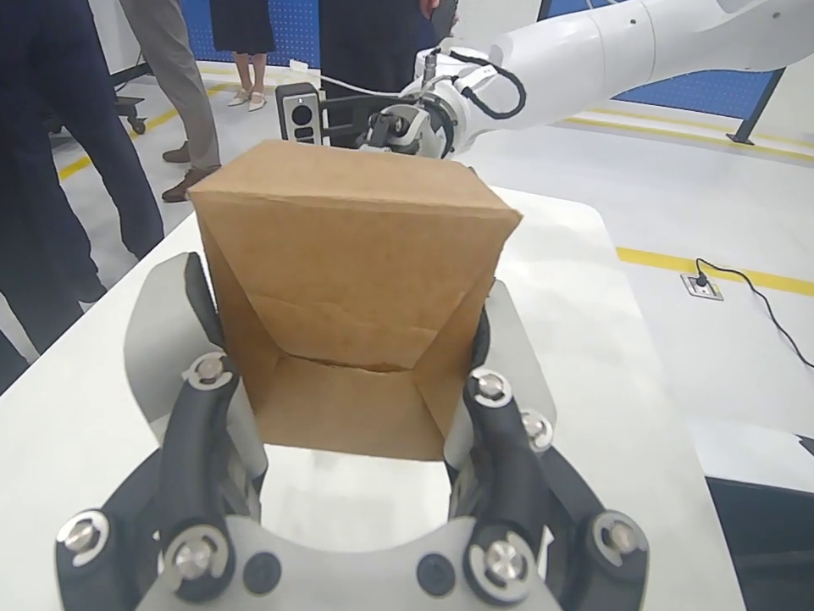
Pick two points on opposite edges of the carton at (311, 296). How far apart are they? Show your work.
Actual span ≈ 6.8 cm
Opposite edges: (212, 285), (479, 316)
Apparent span = sqrt((479 - 212)^2 + (316 - 285)^2) = 269 px
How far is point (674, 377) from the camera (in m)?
1.165
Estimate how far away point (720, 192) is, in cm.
200.8
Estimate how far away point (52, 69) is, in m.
0.978
